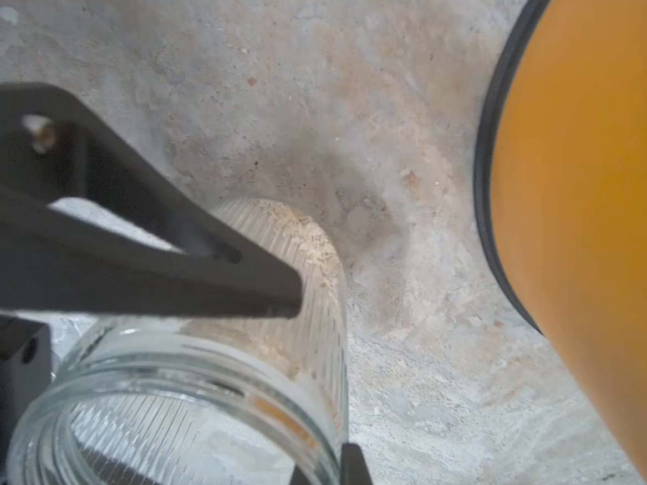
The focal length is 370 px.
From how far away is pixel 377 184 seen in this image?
0.192 meters

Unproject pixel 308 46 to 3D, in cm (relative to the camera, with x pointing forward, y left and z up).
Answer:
(17.3, 0.7, 8.4)

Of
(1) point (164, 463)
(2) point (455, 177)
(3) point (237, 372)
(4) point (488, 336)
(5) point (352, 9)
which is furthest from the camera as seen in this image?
(4) point (488, 336)

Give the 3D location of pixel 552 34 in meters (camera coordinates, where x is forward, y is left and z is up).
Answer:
(0.145, -0.090, 0.076)

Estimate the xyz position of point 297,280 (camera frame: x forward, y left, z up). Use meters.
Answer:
(0.097, 0.007, -0.009)

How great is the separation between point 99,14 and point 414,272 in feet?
0.644

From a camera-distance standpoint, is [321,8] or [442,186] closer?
[321,8]

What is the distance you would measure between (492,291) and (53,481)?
200mm

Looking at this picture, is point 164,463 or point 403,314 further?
point 403,314

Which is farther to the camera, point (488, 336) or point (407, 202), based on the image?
point (488, 336)

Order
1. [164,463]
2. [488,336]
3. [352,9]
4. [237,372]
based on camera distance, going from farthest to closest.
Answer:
[488,336]
[352,9]
[164,463]
[237,372]

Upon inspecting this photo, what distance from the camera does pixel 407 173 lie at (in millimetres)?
188

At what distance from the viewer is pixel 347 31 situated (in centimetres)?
16.9

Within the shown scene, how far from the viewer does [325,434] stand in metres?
0.093

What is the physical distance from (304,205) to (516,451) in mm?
207

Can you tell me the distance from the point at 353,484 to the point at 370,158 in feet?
0.462

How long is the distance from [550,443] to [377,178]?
0.200m

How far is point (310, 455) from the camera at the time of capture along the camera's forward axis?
86mm

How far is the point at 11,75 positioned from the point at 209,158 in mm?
106

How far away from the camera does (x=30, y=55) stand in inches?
7.45

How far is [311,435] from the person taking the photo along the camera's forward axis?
0.089 meters

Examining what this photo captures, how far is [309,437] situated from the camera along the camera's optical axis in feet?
0.291

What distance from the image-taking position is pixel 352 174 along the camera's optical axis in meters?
0.192
